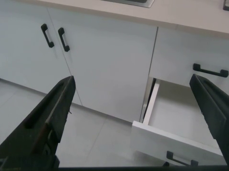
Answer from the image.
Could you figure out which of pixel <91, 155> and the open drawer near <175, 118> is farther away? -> Pixel <91, 155>.
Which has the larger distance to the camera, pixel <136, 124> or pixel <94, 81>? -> Pixel <94, 81>.
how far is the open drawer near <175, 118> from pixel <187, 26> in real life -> 41.3 centimetres.
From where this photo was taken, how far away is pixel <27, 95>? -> 116.2 centimetres.
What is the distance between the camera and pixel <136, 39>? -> 47.4 centimetres.
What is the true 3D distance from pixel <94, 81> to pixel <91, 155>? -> 46.8 centimetres.
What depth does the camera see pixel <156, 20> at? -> 39.6 centimetres.
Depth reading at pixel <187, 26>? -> 37.6 centimetres.
